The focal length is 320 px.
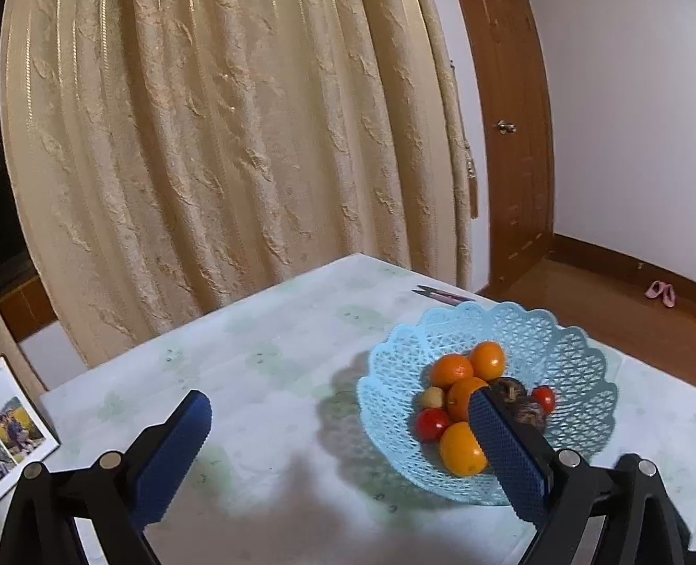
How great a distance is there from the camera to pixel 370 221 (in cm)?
89.7

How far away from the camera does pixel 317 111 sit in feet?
2.330

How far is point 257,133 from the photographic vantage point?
1.906 feet

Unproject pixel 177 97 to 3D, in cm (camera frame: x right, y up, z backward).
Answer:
(-37.2, 41.6, -55.1)

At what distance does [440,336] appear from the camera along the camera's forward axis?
0.313 meters

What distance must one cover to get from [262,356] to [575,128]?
2.435 metres

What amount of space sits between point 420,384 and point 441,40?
1.009 meters

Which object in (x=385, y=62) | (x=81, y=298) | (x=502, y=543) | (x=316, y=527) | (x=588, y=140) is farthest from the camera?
(x=588, y=140)

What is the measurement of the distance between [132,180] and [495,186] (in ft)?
4.965

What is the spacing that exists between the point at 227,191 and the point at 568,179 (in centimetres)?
229.8

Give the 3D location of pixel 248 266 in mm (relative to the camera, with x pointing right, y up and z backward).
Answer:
(-241, 41, -752)

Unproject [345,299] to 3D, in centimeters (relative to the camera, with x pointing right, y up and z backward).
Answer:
(-0.4, -2.5, -48.2)

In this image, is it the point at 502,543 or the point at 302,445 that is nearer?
the point at 502,543

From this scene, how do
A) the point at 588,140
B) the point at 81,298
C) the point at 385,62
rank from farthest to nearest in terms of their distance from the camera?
the point at 588,140
the point at 385,62
the point at 81,298

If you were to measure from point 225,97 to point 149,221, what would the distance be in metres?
0.313

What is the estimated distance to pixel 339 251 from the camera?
0.886 m

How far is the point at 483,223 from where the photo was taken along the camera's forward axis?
4.693ft

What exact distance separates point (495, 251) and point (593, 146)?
121.1 cm

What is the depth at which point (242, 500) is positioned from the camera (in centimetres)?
20.9

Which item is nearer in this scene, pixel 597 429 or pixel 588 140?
pixel 597 429

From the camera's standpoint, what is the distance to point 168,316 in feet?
1.888

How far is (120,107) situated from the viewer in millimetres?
476

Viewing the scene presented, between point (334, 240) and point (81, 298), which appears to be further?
point (334, 240)
